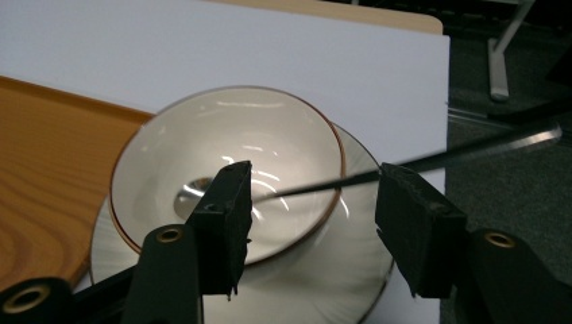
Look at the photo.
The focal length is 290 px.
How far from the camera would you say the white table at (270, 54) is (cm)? ~33.5 cm
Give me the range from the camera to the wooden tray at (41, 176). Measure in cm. ~23.0 cm
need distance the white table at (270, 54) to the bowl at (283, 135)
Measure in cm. ~18.6 cm
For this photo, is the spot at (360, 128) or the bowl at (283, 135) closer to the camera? the bowl at (283, 135)
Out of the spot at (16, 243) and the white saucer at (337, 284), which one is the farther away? the spot at (16, 243)
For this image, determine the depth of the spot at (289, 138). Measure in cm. ~18.1 cm
